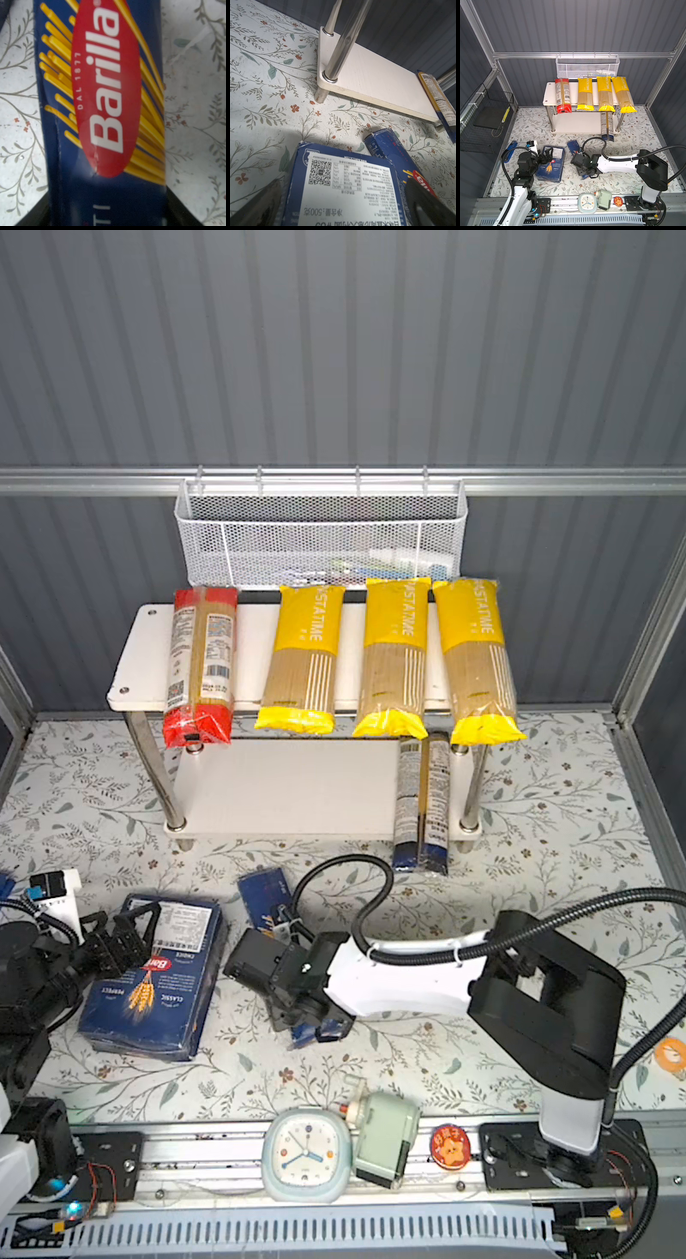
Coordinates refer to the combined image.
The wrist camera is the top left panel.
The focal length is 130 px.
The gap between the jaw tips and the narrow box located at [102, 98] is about 7 centimeters.
